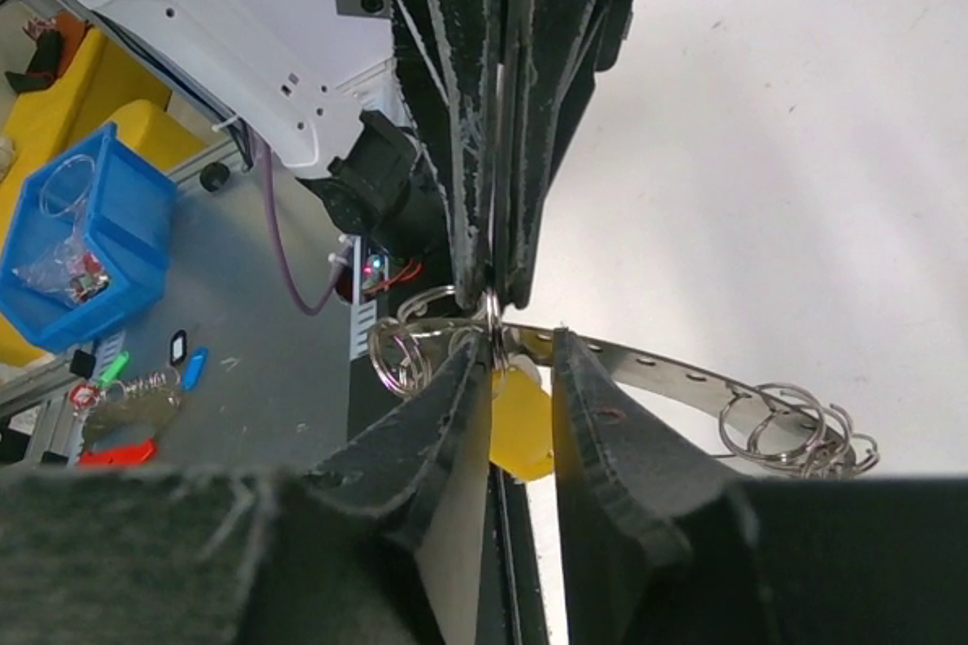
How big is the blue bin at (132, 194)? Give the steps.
Physical size ≈ 24.5 cm
Edge pixels: (8, 320), (159, 173)
Size in pixels = √((159 - 8)² + (320 - 173)²) = 211 px
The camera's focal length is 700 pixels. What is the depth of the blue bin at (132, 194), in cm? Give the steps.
Depth = focal length · physical size / size in pixels = 700 · 24.5 / 211 = 81.3 cm
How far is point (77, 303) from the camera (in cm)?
83.8
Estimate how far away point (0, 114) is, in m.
2.834
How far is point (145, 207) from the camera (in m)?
0.869
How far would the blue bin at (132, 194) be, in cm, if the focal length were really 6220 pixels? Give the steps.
Depth = focal length · physical size / size in pixels = 6220 · 24.5 / 211 = 722.2 cm
